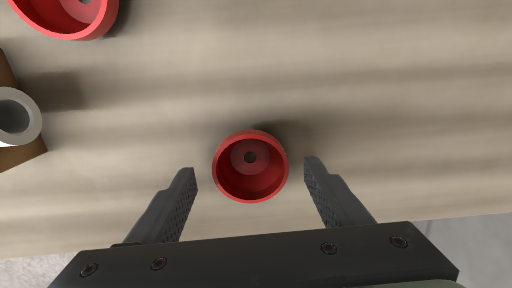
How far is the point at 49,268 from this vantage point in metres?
1.319

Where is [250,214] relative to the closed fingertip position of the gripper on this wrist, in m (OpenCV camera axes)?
(-0.001, 0.046, 0.052)

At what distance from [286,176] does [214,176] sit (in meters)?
0.055

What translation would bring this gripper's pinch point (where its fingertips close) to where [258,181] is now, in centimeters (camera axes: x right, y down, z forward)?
(0.7, 1.1, 2.9)

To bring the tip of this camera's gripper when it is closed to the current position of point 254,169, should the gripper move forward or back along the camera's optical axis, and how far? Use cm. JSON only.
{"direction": "forward", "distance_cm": 3.2}

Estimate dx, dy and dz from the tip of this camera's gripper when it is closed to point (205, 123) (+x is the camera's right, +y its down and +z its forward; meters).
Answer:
(-0.037, -0.038, 0.019)

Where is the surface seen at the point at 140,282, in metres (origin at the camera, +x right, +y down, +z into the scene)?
(-0.031, 0.038, 0.061)

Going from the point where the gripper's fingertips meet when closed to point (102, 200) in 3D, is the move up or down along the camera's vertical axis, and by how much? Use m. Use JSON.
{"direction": "down", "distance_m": 0.030}

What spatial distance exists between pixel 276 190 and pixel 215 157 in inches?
2.12

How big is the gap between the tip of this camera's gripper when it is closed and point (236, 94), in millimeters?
63

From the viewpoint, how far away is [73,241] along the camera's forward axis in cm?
21.9

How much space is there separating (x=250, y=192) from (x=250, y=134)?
2.20 inches

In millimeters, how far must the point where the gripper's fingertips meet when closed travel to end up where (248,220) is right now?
76

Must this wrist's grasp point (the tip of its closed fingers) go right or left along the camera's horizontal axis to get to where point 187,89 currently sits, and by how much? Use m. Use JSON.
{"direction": "left", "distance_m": 0.048}

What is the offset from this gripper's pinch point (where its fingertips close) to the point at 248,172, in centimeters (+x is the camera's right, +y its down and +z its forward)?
(-0.2, 0.3, 3.3)

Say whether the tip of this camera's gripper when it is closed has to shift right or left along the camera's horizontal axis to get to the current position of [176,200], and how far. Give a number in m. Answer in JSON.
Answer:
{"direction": "left", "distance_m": 0.039}

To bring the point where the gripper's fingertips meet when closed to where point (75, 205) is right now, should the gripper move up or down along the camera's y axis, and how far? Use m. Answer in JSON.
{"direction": "down", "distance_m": 0.035}

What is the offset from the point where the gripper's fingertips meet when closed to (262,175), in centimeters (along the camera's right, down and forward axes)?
(1.0, 0.6, 3.1)

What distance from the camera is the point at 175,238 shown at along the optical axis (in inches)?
4.54

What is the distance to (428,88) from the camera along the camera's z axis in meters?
0.178
